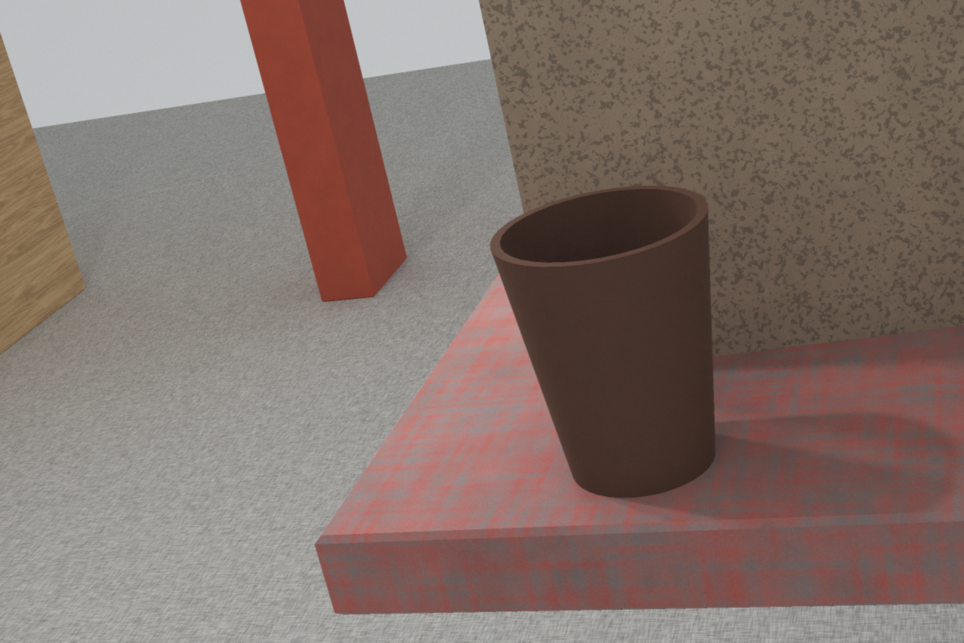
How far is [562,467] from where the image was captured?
46.6 cm

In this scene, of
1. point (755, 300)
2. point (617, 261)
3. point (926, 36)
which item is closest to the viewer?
point (617, 261)

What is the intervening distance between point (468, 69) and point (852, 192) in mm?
4827

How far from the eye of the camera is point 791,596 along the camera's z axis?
0.42 metres

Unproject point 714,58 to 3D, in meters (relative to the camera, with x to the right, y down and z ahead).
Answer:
(0.076, -0.086, 0.477)

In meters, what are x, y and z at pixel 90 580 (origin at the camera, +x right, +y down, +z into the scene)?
(-0.612, 0.406, 2.275)

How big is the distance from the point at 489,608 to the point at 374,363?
7.920 ft

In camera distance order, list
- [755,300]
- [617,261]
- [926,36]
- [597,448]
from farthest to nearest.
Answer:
[755,300] > [926,36] > [597,448] > [617,261]

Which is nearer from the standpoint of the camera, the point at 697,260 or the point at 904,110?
the point at 697,260

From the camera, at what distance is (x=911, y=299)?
1.638 ft

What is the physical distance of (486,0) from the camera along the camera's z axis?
1.578 ft

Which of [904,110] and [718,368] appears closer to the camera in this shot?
[904,110]

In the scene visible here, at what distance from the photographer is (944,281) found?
0.49 meters

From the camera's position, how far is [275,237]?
379.6cm

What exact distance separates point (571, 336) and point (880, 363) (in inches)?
5.12

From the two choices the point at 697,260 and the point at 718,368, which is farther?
the point at 718,368

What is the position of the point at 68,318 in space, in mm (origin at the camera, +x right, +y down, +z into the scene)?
(-1002, -6, 3529)

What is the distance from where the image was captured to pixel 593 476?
1.449 feet

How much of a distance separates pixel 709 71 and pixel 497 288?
0.18 meters

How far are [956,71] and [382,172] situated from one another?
2876 millimetres

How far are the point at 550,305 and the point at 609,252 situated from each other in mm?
57

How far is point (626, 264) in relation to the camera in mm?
401

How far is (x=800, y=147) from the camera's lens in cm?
48.4
